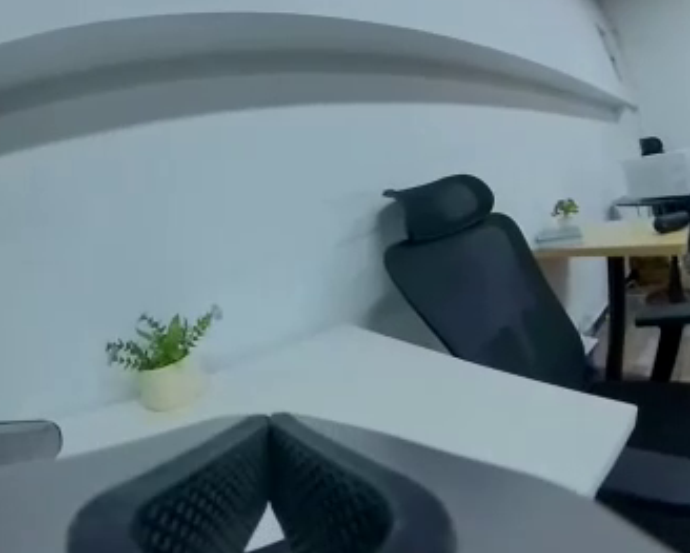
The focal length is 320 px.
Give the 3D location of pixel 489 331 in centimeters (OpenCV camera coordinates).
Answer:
(33.2, 12.5, 73.0)

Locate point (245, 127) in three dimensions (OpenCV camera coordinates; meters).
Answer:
(-0.225, -0.356, 0.676)

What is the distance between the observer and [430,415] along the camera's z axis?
1.303 ft

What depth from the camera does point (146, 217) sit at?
563mm

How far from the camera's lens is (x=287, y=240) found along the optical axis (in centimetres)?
74.1

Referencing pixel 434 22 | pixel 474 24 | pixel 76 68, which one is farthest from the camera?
pixel 474 24

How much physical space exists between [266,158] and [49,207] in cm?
49.9

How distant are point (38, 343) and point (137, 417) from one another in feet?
0.88

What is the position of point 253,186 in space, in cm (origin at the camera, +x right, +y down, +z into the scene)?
(-20.6, -21.0, 69.1)

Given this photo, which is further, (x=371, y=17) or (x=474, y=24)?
(x=474, y=24)

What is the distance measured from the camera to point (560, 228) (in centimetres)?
132.5

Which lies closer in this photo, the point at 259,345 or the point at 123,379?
the point at 123,379

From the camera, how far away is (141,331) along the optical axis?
50.7cm

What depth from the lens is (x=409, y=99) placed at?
3.167ft

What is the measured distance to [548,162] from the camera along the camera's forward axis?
1.50m

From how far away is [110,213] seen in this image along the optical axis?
52.1 centimetres

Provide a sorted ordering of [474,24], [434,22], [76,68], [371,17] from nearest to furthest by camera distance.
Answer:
[76,68] → [371,17] → [434,22] → [474,24]

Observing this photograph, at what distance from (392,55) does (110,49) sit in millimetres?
822

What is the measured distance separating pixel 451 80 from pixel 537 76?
72.3cm

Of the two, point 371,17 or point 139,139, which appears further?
point 371,17

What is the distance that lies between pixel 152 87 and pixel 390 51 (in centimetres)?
71.7

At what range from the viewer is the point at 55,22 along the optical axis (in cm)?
30.7

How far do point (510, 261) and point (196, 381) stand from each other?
0.83m
